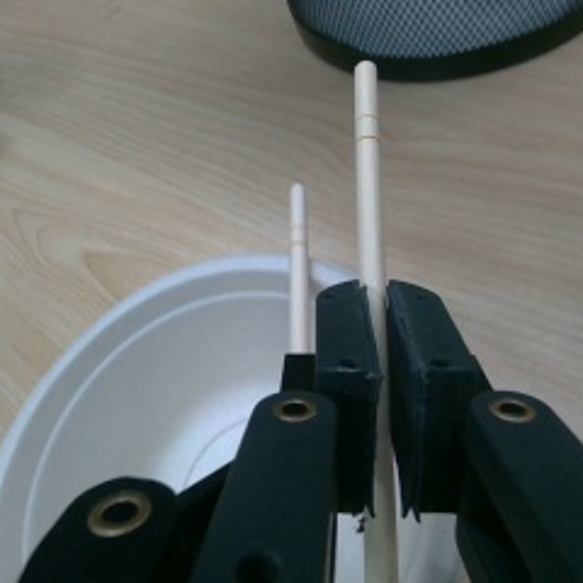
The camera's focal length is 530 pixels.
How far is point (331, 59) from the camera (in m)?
0.28
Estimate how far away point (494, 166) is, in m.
0.22
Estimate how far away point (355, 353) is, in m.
0.08
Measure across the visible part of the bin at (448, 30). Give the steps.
Actual size ≈ 13.5 cm
Edge pixels: (304, 41), (569, 41)
Size in the image = 569 - 304 = 265 px
